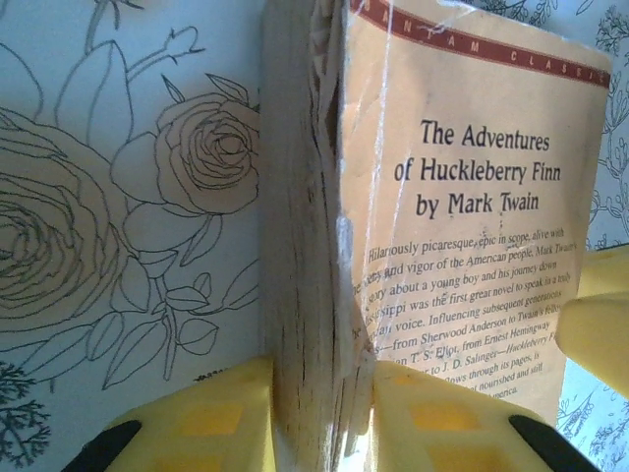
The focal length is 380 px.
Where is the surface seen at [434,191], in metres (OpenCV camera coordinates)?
(0.027, -0.010, 0.087)

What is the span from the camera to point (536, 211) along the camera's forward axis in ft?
0.35

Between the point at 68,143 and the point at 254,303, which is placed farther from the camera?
the point at 254,303

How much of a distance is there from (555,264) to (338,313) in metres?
0.08

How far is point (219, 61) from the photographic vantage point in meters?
0.08

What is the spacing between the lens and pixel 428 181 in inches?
3.35

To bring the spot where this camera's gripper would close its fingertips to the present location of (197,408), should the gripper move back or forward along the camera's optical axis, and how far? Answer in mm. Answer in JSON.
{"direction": "back", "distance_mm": 23}

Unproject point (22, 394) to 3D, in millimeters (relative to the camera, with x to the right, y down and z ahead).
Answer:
(-58, 31, 74)

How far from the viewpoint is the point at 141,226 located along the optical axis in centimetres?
7.9

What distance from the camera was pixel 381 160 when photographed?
78 mm

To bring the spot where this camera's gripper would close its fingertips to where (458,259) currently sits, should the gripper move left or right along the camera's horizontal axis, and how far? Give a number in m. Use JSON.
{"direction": "right", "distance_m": 0.033}

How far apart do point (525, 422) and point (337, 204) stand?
0.05 m

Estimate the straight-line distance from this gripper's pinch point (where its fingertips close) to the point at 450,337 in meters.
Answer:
0.03

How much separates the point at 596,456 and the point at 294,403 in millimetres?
215

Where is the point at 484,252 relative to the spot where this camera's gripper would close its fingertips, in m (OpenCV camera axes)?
(0.041, -0.030, 0.005)

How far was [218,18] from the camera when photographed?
0.257 feet

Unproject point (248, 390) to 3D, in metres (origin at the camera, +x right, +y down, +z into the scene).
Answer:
(-0.014, 0.030, 0.075)

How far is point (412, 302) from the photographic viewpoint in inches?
3.57

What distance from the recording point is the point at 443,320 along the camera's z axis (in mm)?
97

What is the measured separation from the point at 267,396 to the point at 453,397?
3.5 cm

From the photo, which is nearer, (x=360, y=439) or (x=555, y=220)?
(x=360, y=439)

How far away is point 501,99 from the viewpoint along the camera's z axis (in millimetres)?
92

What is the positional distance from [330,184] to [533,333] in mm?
89

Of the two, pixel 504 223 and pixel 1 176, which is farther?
pixel 504 223

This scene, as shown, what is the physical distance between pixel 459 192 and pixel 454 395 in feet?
0.15
